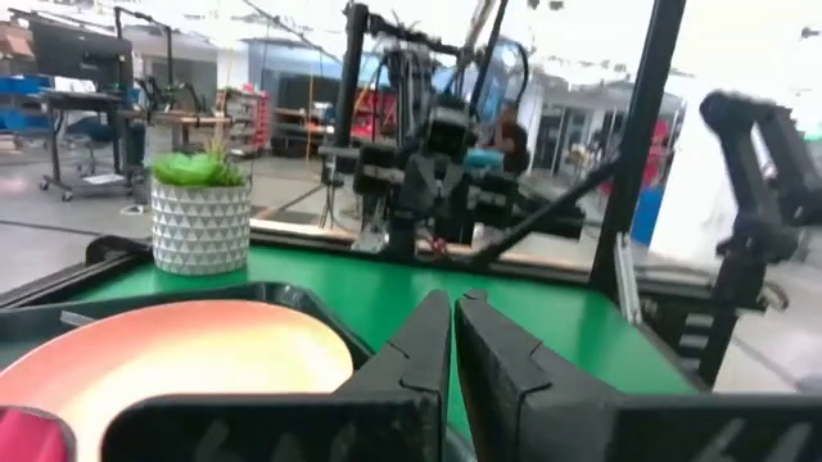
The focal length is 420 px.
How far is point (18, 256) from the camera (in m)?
2.68
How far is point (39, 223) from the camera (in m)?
3.24
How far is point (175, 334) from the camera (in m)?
0.43
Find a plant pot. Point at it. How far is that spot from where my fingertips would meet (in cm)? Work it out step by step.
Where the fingertips would meet: pixel (453, 308), depth ≈ 11.0 cm
Plant pot: pixel (201, 216), depth ≈ 58.3 cm
Forward = object depth - fingertip depth = 58.3 - 11.0 = 47.3 cm
Right of the fingertips ≈ -31.1 cm
Down from the fingertips ≈ -4.6 cm
Distance = sqrt(forward^2 + right^2 + down^2) = sqrt(47.3^2 + (-31.1)^2 + (-4.6)^2) = 56.8 cm
